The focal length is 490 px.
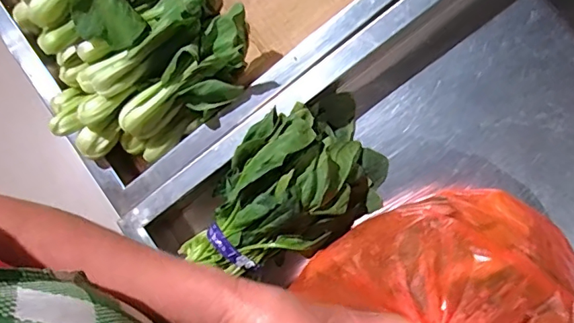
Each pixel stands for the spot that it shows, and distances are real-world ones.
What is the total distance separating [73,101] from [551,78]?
0.531m

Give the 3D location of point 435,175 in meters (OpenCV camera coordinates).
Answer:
(0.170, 0.016, 0.559)

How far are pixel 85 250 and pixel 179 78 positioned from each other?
0.230m

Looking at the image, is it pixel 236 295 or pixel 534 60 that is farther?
pixel 534 60

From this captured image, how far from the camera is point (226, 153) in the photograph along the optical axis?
54.9cm

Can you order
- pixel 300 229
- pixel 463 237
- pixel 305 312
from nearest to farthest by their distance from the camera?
1. pixel 305 312
2. pixel 463 237
3. pixel 300 229

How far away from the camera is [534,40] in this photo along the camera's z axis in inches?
20.91

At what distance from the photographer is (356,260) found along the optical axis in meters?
0.453

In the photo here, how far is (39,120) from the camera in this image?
1851 millimetres

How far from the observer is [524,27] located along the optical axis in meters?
0.534

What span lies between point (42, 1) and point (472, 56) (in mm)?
467

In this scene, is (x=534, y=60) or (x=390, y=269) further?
(x=534, y=60)

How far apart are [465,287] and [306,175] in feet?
0.683

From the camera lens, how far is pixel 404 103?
566mm

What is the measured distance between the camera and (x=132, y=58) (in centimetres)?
50.1

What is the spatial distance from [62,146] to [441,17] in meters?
1.728

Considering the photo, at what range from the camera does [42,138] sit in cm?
191.6

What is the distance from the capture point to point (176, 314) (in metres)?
0.328

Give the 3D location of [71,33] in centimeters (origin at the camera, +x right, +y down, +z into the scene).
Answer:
(-23.4, -13.9, 53.1)

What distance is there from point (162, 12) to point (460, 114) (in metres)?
0.352

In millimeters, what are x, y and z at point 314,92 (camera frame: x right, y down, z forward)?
(30, -75, 531)

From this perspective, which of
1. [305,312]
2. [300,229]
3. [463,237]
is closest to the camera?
[305,312]
